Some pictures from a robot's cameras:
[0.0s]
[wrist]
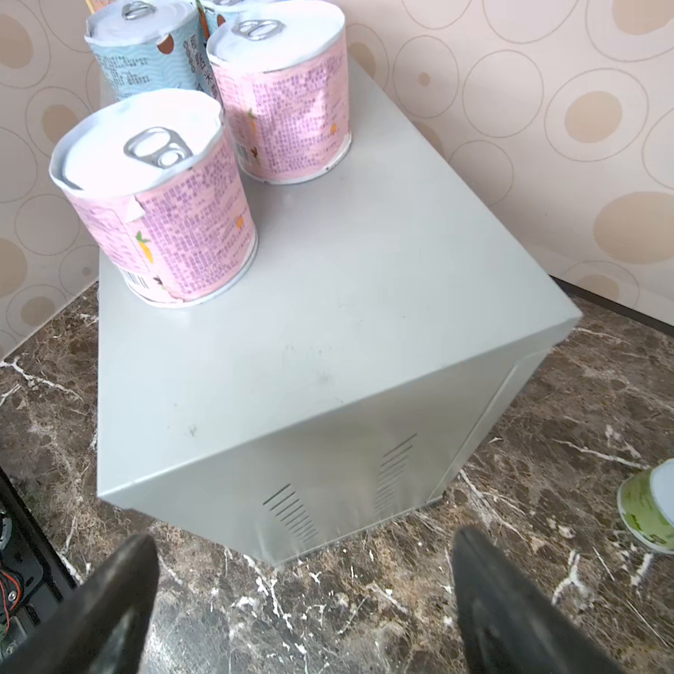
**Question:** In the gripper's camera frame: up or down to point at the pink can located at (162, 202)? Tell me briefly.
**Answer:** Up, in its own frame.

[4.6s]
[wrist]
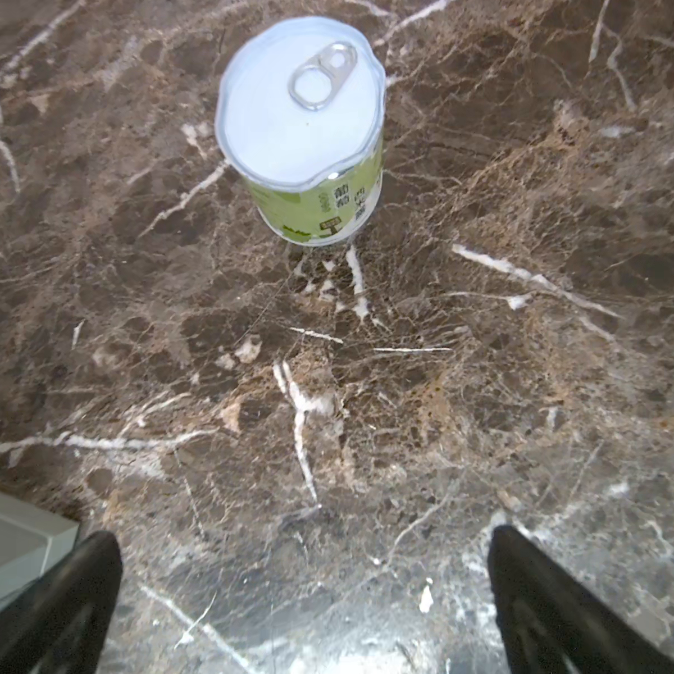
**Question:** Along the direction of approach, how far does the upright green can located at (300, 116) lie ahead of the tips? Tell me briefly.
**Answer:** Roughly 121 millimetres.

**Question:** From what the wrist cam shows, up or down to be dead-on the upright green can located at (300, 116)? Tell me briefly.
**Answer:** The answer is up.

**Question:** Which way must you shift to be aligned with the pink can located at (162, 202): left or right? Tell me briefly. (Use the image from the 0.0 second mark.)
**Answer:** Pretty sure it's left.

